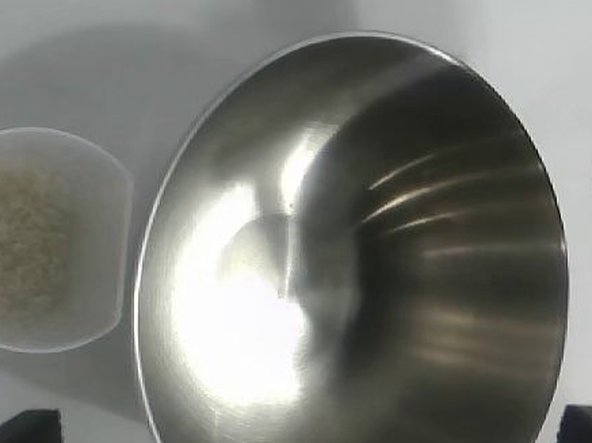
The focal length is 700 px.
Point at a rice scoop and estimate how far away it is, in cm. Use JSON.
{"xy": [27, 237], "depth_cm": 29.2}
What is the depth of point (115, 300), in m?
0.305
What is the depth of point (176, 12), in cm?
32.5
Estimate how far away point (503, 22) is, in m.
0.403
